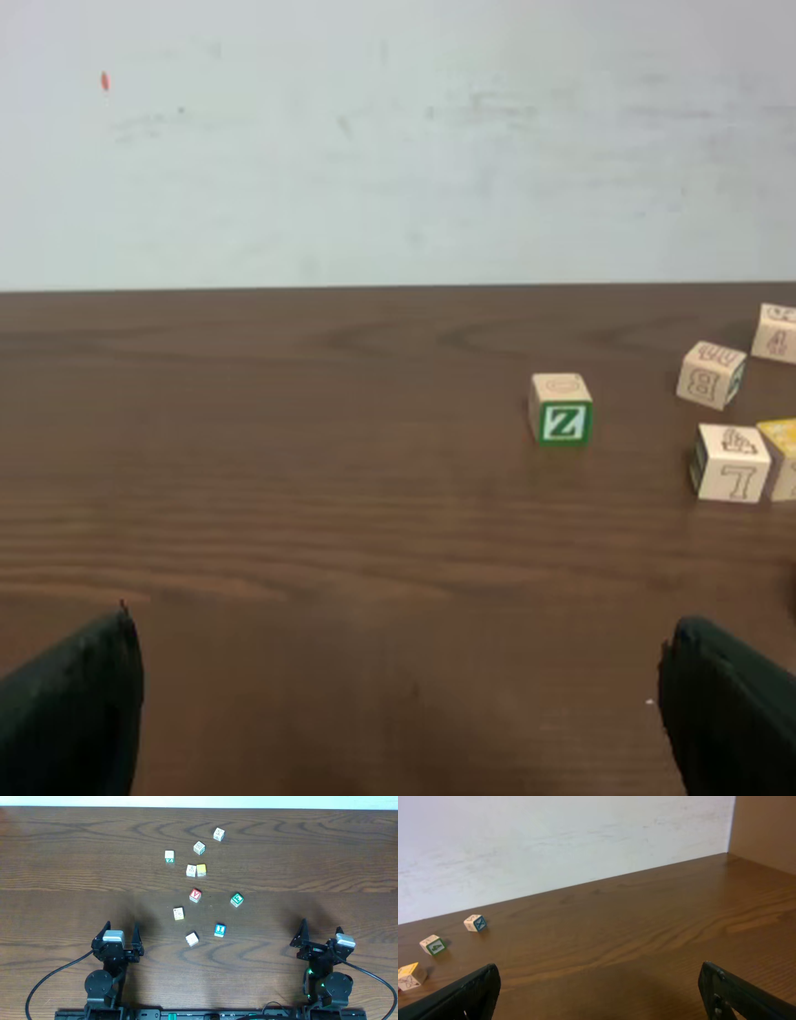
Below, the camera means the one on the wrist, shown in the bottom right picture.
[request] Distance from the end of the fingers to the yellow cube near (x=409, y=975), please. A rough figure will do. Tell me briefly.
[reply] From the end effector fingertips to the yellow cube near (x=409, y=975) it is 40 cm.
